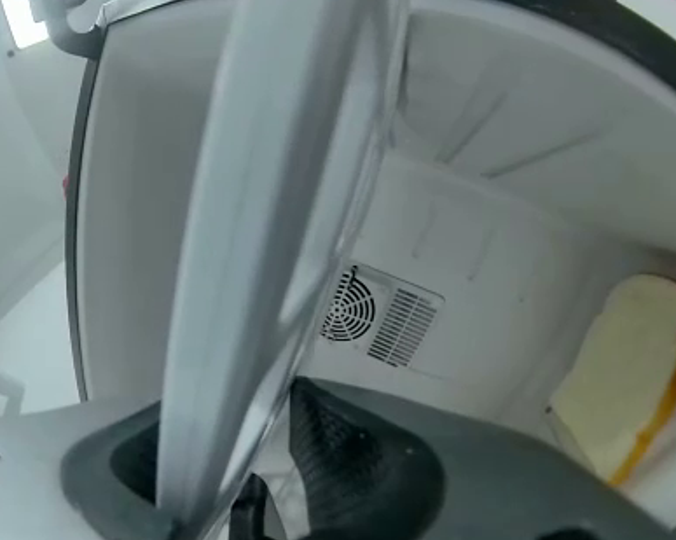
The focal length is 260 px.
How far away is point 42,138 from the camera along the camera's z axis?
0.943 meters

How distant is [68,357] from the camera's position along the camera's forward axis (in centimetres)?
65.3

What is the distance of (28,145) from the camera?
2.801 ft

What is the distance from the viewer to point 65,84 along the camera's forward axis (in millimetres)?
932

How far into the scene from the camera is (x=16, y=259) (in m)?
0.942

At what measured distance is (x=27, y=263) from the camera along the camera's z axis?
38.06 inches

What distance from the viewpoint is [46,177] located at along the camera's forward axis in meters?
1.061

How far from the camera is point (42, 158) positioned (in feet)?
3.234

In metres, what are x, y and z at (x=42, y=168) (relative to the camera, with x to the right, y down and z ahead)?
(-1.995, -0.712, 1.012)

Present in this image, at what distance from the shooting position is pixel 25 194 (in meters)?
0.947
